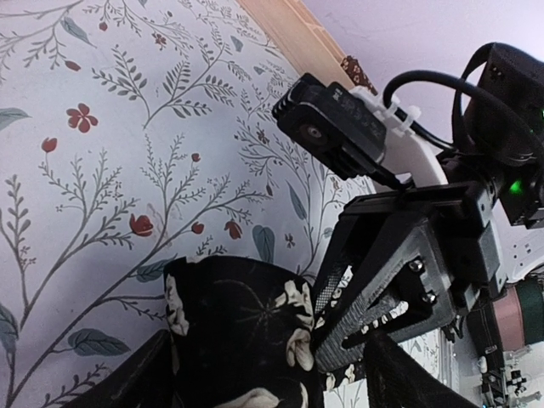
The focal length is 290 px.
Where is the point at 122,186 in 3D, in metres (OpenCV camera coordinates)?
(-0.066, -0.006, 0.120)

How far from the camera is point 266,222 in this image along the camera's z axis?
186mm

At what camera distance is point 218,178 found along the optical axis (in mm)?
171

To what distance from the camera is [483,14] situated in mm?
389

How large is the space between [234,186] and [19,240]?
124 mm

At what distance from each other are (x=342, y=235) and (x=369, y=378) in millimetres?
82

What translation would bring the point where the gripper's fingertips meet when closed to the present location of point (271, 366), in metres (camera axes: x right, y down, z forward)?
(0.000, -0.002, -0.017)

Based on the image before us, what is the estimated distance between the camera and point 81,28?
0.131 metres

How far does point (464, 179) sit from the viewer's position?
0.145 m

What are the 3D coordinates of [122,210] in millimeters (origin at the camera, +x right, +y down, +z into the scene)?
(-64, 4, 115)

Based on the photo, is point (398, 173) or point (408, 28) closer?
point (398, 173)

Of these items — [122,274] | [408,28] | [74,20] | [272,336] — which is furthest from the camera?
[408,28]

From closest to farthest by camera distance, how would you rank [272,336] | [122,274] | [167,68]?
[272,336]
[122,274]
[167,68]

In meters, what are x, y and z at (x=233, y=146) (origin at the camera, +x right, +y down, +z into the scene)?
(-0.025, -0.037, 0.195)

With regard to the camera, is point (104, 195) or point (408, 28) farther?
point (408, 28)

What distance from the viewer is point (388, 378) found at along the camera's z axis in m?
0.071

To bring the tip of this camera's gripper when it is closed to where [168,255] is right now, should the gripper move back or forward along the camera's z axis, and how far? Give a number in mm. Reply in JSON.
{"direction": "forward", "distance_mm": 30}

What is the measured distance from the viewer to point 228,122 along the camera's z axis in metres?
0.203

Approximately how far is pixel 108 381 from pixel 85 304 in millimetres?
39

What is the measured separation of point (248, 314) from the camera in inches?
3.24

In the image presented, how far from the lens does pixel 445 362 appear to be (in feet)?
1.187

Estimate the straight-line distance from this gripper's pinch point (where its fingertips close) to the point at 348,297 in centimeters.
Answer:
4.3

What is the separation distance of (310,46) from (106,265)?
373 millimetres

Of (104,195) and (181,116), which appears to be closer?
(104,195)

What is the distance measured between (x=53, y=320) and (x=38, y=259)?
0.022 meters

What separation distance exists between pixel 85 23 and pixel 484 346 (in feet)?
3.499

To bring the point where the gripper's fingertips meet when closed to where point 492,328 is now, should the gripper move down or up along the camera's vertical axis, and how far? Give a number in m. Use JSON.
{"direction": "down", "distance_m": 0.314}
